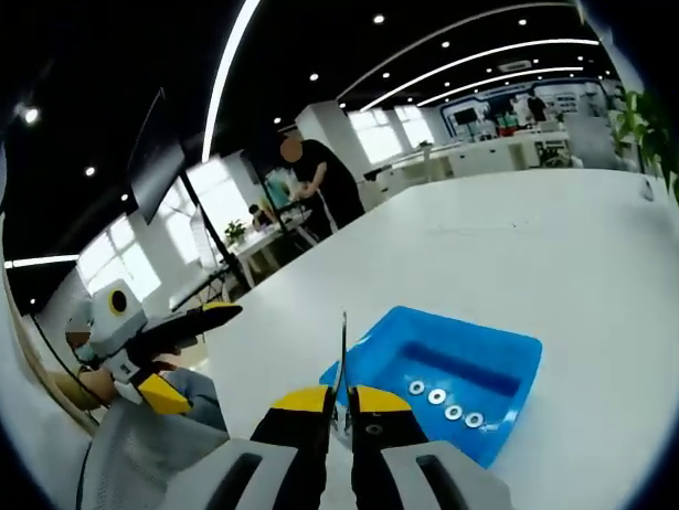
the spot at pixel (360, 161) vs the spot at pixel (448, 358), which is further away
the spot at pixel (360, 161)
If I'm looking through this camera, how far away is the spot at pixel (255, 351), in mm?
389 millimeters
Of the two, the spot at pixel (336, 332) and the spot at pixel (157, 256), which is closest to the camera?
the spot at pixel (336, 332)
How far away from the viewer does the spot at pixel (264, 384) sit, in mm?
294 millimeters
